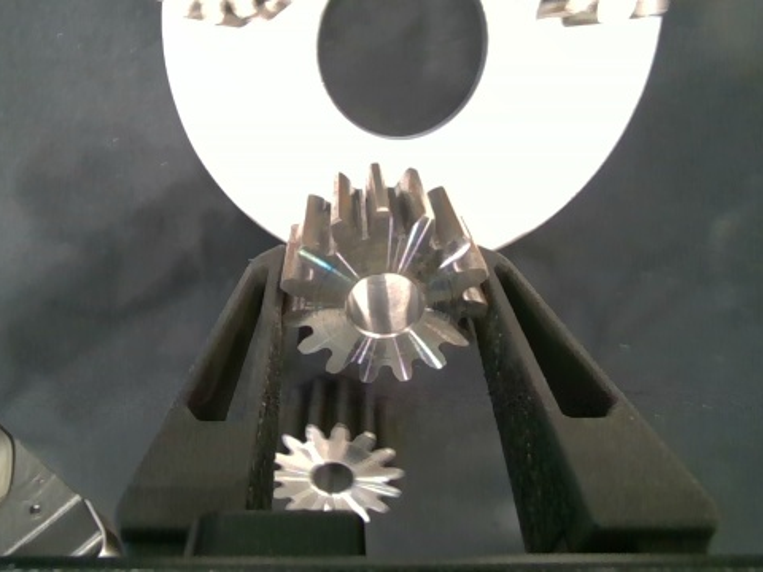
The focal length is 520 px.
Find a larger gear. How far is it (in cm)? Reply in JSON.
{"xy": [387, 267], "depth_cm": 10.1}
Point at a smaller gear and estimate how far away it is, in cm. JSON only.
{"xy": [333, 475], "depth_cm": 18.7}
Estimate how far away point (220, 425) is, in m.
0.07
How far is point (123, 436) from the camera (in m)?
0.22
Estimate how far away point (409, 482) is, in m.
0.22
